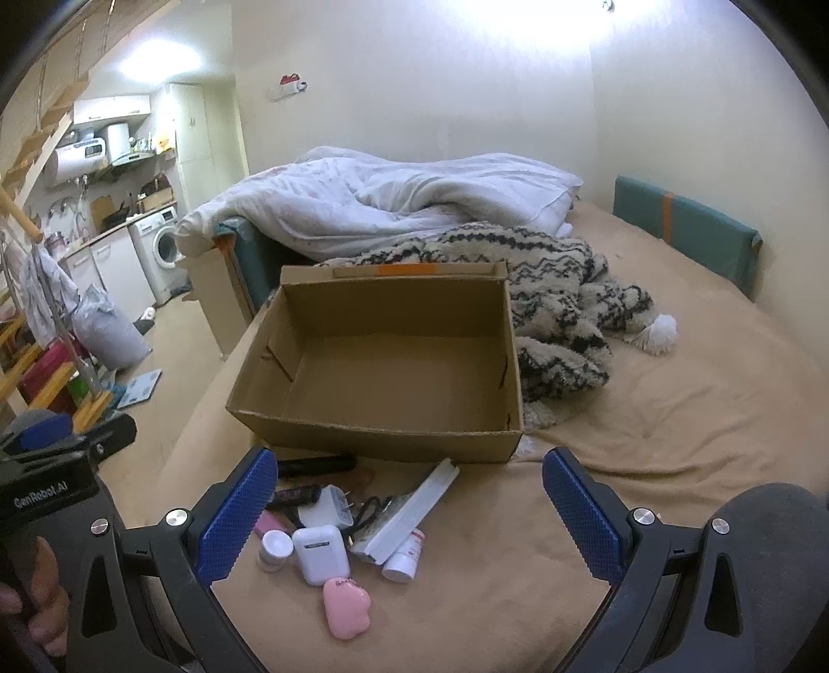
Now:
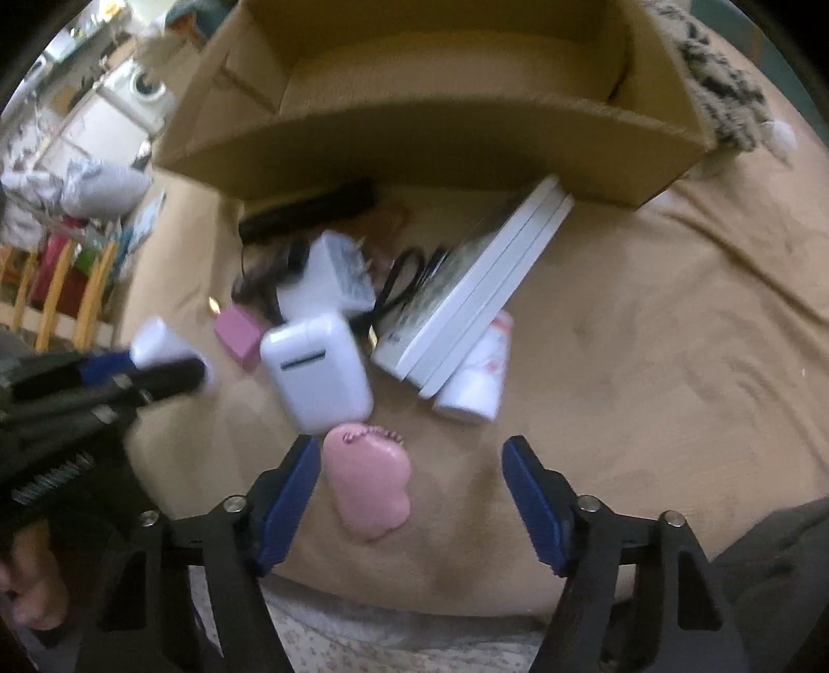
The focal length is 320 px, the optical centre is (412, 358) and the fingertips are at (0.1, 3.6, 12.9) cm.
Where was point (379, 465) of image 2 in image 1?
[353, 599]
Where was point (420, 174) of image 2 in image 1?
[380, 455]
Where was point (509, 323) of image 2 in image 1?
[420, 534]
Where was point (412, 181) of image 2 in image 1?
[376, 456]
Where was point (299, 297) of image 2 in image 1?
[313, 515]
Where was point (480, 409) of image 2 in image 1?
[405, 572]
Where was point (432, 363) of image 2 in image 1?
[381, 550]
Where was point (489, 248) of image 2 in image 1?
[409, 500]
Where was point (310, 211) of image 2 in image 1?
[318, 467]
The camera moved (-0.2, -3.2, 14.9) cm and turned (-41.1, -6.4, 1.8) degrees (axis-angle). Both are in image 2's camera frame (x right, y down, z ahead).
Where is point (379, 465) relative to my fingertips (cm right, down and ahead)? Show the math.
Match in image 1: (353, 599)
Lens distortion: too large to triangulate
Depth ≈ 12.6 cm
Right of the camera ≈ -1.4 cm
Down from the camera ≈ 4.4 cm
Offset = (right, down, depth) − fingertips = (-1.4, 4.4, 12.6) − (0.1, 3.6, 12.9) = (-1.5, 0.8, -0.3) cm
Between the fingers? yes
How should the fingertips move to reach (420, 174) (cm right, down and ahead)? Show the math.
Match in image 1: (380, 455)
Lens distortion: too large to triangulate
Depth ≈ 15.8 cm
Right of the camera ≈ 0.5 cm
Down from the camera ≈ -10.4 cm
Offset = (right, down, depth) − fingertips = (0.5, -10.4, 15.8) − (0.1, 3.6, 12.9) = (0.4, -14.0, 2.9) cm
Between the fingers? no
